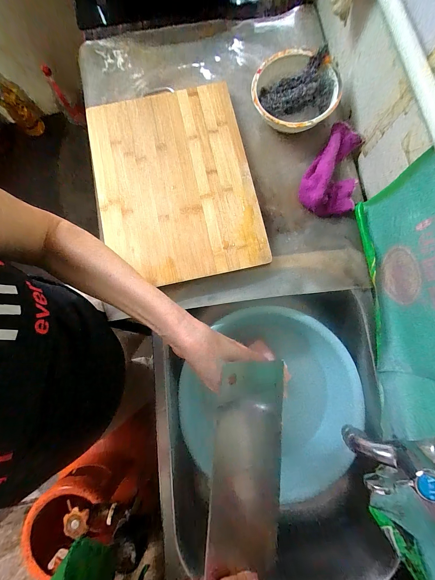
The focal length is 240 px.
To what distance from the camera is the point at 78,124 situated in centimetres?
136.8

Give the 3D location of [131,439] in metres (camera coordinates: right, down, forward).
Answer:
(-0.238, 0.416, 0.673)

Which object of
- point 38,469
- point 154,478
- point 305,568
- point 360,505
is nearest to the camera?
point 38,469

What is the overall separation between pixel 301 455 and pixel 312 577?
0.17 metres

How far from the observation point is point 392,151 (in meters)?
0.37

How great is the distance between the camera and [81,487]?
52.4cm

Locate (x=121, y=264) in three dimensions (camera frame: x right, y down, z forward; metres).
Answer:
(-0.115, -0.030, 0.289)

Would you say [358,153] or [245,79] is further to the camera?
[245,79]

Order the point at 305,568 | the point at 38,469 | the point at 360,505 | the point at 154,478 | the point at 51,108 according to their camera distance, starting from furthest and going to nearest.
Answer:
the point at 51,108 > the point at 154,478 > the point at 360,505 > the point at 305,568 > the point at 38,469

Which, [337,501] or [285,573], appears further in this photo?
[337,501]

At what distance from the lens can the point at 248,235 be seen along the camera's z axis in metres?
0.43

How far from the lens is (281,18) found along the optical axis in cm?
55.1

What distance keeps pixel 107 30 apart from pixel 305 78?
479 millimetres

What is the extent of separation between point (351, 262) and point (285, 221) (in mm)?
139

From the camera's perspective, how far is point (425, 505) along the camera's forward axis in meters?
0.34

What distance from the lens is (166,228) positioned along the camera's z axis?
1.422ft

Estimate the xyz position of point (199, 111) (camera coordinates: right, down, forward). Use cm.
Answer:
(-3.4, -34.4, 46.6)

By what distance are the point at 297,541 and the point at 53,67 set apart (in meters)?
1.94

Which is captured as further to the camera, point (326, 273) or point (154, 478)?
point (154, 478)

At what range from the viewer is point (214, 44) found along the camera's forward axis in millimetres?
531

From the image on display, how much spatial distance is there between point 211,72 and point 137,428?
90.8 centimetres

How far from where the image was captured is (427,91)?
0.29 m

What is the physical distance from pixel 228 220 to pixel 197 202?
67 millimetres
